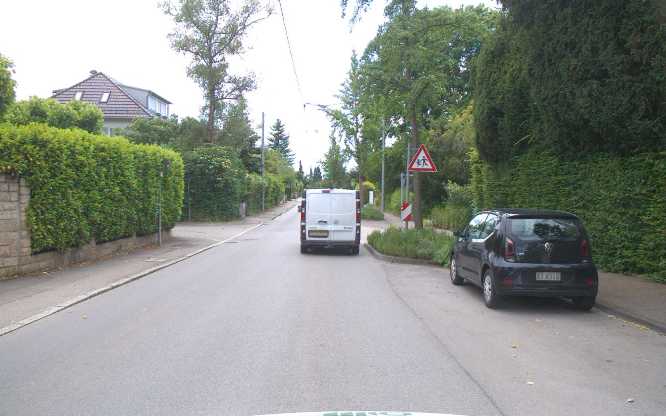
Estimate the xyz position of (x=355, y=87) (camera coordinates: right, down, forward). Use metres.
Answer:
(0.48, -3.17, 15.83)

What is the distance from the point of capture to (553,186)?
14659 millimetres

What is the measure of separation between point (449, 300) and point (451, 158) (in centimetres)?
2988

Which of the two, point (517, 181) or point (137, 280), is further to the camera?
point (517, 181)

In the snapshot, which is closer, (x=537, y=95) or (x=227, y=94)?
(x=537, y=95)

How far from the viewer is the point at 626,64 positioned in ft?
32.3

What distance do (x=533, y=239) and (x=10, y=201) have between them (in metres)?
9.49

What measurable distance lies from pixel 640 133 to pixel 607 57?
1547 millimetres

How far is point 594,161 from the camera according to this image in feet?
41.1

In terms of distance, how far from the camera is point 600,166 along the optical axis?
39.6 ft

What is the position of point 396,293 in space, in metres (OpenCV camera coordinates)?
(1.02, 1.49, 9.83)

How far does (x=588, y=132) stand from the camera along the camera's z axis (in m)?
12.0

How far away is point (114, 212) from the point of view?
15.1m

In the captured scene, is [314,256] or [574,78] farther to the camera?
[314,256]

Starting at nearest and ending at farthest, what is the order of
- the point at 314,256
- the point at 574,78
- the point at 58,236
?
the point at 574,78, the point at 58,236, the point at 314,256

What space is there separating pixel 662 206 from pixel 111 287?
1016cm

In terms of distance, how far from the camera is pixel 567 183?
46.1ft

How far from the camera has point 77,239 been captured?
43.0ft

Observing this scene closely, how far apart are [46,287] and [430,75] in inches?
396

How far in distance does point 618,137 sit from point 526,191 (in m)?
5.70

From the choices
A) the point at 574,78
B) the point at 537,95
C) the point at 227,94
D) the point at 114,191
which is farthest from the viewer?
the point at 227,94

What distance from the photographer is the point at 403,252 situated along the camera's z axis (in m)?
15.1

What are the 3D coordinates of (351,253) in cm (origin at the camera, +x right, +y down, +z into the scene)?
(39, 145, 1732)
